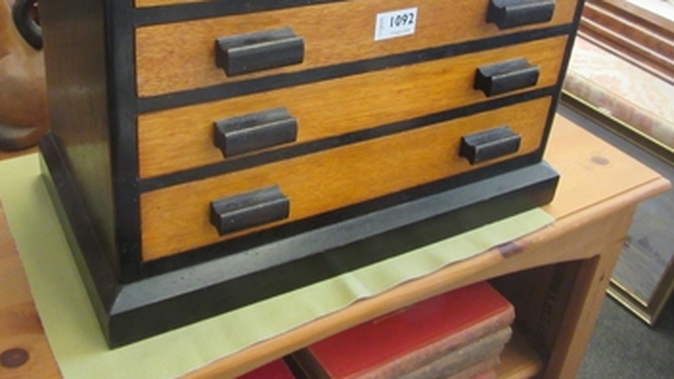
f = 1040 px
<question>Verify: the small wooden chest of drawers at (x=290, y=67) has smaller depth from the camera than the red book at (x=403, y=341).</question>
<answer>Yes.</answer>
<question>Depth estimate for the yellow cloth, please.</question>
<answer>It's 30.2 in away.</answer>
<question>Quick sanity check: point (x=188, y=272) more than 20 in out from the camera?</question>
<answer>Yes.</answer>
